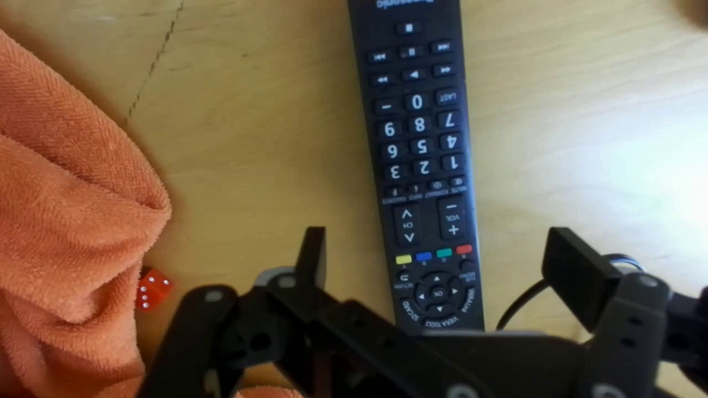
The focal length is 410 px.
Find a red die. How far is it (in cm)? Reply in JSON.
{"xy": [152, 289], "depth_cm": 22.4}
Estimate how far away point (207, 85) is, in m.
0.207
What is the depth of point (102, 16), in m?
0.194
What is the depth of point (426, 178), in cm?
20.1
